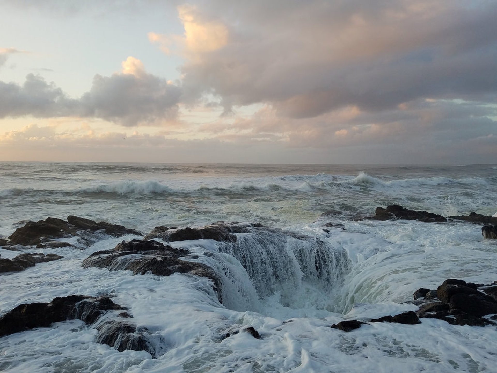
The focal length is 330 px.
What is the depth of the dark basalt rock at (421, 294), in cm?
688.3
